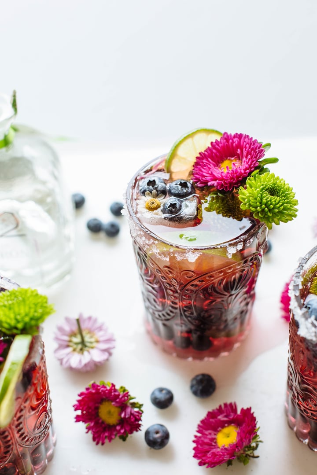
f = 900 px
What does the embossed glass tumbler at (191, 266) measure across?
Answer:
0.083m.
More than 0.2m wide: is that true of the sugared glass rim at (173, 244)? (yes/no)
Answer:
No.
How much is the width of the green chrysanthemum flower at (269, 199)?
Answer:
0.035m.
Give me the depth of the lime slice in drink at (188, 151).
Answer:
0.571m.
